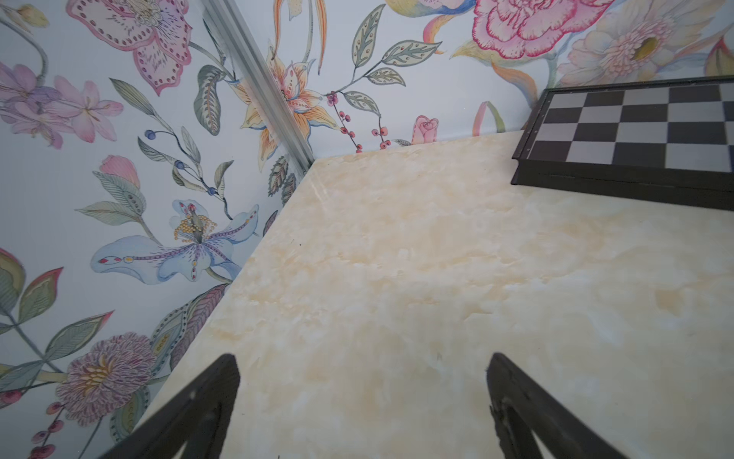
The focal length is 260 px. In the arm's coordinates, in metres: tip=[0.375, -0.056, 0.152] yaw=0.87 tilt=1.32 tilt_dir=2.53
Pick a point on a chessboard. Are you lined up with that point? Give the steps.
Chessboard: pixel (640, 140)
Spot straight below the gripper: (425, 446)
Error right in the image ~ 0.259 m
Error up in the image ~ 0.204 m
Image right, in the arm's axes = (cos(yaw), sin(yaw)) = (cos(0.87), sin(0.87)) = (0.645, 0.764)
Image up, in the arm's axes = (-sin(yaw), cos(yaw)) = (-0.764, 0.645)
Move = error right * image right + error up * image up = 0.259 * (0.645, 0.764) + 0.204 * (-0.764, 0.645) = (0.011, 0.329) m
New position = tip + move = (0.375, -0.056) + (0.011, 0.329) = (0.386, 0.273) m
Distance to move = sqrt(0.011**2 + 0.329**2) = 0.329 m
Lined up (within 0.02 m)? 0.329 >= 0.02, so no
